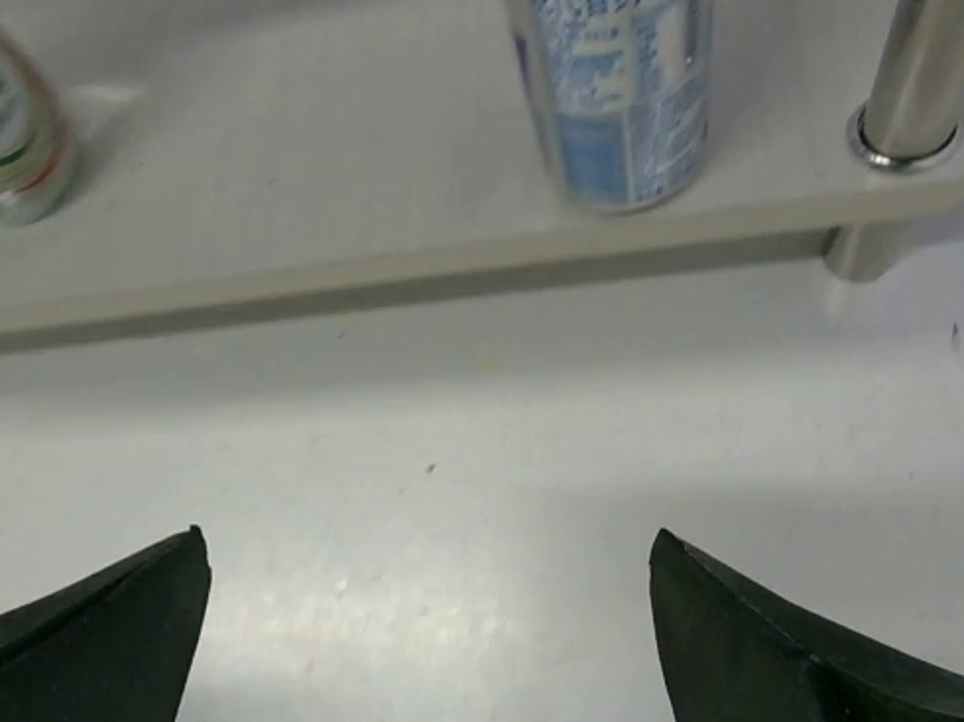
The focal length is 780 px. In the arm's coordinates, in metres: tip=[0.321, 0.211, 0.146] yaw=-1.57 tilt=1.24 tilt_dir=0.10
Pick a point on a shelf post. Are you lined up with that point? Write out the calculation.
Shelf post: at (919, 73)
Where the gripper would land if it went straight down: (554, 641)
Error right in the picture ≈ 0.119 m
Error up in the picture ≈ 0.129 m
Picture right, in the arm's axes = (cos(yaw), sin(yaw)) = (cos(-1.57), sin(-1.57)) = (0.001, -1.000)
Picture up, in the arm's axes = (-sin(yaw), cos(yaw)) = (1.000, 0.001)
Move = error right * picture right + error up * picture up = 0.119 * (0.001, -1.000) + 0.129 * (1.000, 0.001) = (0.129, -0.119) m
Goal = tip + move = (0.321, 0.211) + (0.129, -0.119) = (0.450, 0.092) m
Length of the move = sqrt(0.129^2 + (-0.119)^2) = 0.176 m
Lined up (within 0.02 m)? 0.176 >= 0.02, so no
